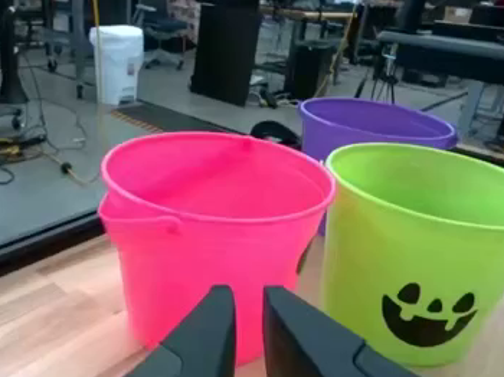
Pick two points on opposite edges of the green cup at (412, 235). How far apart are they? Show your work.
Actual span ~ 12.0 cm
Endpoints: (338, 183), (499, 297)
Span in the image = sqrt((499 - 338)**2 + (297 - 183)**2) = 197 px
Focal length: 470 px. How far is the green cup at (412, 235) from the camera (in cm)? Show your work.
Depth = focal length * actual span / span in the image = 470 * 12.0 / 197 = 28.6 cm
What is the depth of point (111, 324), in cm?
32.7
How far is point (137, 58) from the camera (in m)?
4.12
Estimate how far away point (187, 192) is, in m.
0.36
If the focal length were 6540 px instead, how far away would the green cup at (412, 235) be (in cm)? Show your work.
Depth = focal length * actual span / span in the image = 6540 * 12.0 / 197 = 398.4 cm
